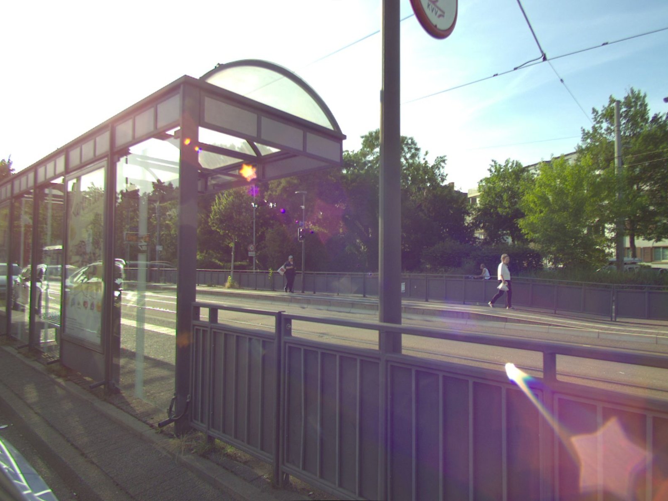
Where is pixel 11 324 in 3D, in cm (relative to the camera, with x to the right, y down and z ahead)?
(-512, 114, 669)

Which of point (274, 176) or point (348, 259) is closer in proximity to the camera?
point (274, 176)

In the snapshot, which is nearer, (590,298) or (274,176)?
(274,176)

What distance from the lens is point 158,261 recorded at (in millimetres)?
50040

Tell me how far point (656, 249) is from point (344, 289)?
42.0 meters

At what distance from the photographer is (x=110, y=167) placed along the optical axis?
400 cm

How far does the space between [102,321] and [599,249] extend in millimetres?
25318

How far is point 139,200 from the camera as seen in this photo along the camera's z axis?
3.55 metres

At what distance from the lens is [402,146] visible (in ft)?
6.48

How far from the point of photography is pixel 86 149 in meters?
4.44

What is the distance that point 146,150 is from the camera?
3.54m

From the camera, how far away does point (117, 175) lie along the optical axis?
3999mm

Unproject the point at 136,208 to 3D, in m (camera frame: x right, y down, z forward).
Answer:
(-1.66, -0.34, 3.52)

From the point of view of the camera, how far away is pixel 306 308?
14.9 meters

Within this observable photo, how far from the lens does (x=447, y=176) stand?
41838mm

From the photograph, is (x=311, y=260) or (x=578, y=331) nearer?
(x=578, y=331)

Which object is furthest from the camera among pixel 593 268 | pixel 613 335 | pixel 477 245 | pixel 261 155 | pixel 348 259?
pixel 348 259

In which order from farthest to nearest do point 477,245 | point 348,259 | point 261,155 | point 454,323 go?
point 348,259, point 477,245, point 454,323, point 261,155

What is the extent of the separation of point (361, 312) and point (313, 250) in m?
20.5

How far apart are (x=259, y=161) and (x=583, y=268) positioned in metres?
21.1

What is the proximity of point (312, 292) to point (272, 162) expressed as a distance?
13889 millimetres

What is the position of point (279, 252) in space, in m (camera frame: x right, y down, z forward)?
(-4.13, 0.17, 31.63)

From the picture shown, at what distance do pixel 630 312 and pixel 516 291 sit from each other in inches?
115
